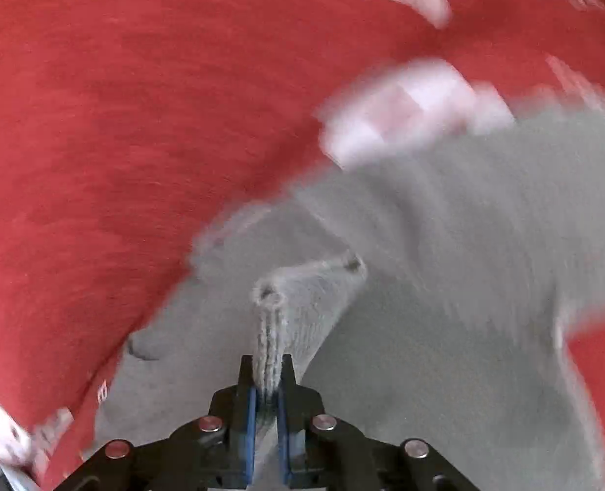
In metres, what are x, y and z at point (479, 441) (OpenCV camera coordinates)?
(0.103, 0.100, 0.118)

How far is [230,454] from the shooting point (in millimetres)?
63

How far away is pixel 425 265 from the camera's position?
0.18 meters

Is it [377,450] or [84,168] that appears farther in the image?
[84,168]

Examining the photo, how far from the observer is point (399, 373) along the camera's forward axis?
0.516 ft

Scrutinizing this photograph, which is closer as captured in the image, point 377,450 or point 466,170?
point 377,450

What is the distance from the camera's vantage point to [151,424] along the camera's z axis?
9.21 inches

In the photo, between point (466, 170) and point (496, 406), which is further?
point (466, 170)

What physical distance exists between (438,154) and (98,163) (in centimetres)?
26.8

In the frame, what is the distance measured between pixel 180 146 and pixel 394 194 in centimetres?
18.2

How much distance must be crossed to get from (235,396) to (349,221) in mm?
153

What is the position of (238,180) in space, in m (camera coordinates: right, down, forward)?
(-0.063, -0.067, 0.294)

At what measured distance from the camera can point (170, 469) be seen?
1.96 inches

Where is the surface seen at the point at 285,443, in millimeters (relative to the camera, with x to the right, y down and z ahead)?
(-3, 53, 68)

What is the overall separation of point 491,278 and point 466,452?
99 millimetres

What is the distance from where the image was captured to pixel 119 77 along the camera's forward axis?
0.17 metres

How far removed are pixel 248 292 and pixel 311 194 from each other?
0.09 m

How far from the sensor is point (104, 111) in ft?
0.59

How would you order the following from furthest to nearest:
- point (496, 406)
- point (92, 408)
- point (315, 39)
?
point (92, 408), point (315, 39), point (496, 406)

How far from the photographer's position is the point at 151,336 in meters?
0.28

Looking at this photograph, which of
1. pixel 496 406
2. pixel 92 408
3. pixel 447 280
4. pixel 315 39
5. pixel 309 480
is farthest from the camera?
pixel 92 408

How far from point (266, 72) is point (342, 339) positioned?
226 millimetres

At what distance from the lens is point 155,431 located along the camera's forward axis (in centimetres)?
22.7
